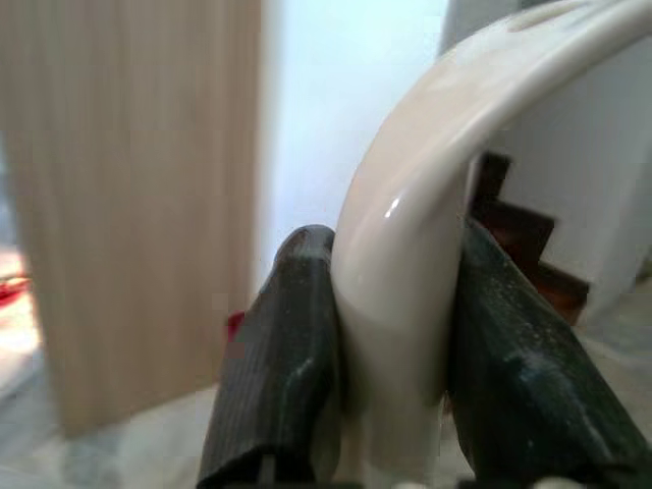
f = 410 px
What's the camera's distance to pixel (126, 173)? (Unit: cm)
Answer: Around 81.5 centimeters.
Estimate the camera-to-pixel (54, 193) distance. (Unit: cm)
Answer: Around 77.8 centimeters.
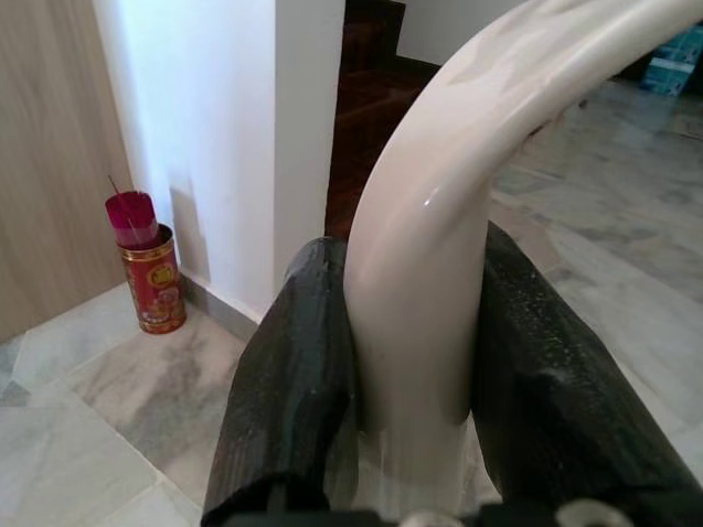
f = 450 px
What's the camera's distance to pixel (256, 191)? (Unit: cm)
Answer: Around 79.3 centimeters.
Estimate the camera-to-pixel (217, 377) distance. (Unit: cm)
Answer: Around 92.9 centimeters.
